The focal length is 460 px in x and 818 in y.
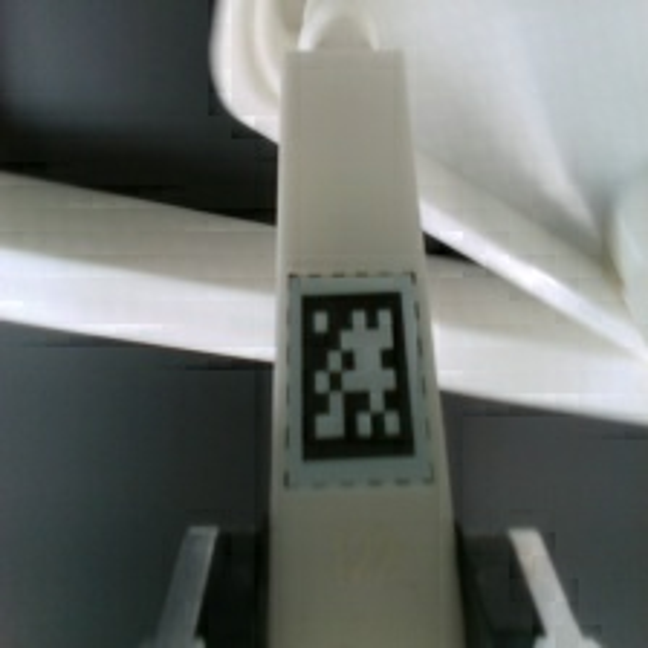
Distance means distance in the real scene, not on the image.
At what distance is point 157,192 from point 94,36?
4.2 cm

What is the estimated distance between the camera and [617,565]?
309mm

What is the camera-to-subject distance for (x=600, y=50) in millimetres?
180

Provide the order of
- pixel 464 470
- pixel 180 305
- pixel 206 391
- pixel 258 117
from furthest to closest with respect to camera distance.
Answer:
pixel 464 470 > pixel 206 391 > pixel 180 305 > pixel 258 117

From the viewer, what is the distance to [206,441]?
0.261 m

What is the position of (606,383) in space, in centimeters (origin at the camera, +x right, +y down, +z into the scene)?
(12.6, 1.6, 20.9)

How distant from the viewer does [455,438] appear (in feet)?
0.864

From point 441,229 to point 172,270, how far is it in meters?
0.109

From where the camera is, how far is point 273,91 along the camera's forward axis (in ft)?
0.539

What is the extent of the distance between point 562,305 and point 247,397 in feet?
0.514

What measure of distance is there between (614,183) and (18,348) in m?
0.290

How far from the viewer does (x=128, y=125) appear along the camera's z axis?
19.3 cm

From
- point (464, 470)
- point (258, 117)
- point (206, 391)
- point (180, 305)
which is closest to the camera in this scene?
point (258, 117)

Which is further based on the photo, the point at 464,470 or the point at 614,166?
the point at 464,470

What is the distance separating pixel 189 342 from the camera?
7.63 inches

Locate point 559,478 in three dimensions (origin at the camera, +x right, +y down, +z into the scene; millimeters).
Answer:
(140, 54, 277)

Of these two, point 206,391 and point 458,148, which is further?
point 206,391

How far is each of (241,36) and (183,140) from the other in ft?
0.157

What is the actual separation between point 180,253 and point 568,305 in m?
0.164

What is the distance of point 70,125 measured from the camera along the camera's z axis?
193 mm

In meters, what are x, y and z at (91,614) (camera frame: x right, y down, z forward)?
(-0.166, 0.117, 0.322)

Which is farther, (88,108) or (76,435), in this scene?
(76,435)

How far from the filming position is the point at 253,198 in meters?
0.206
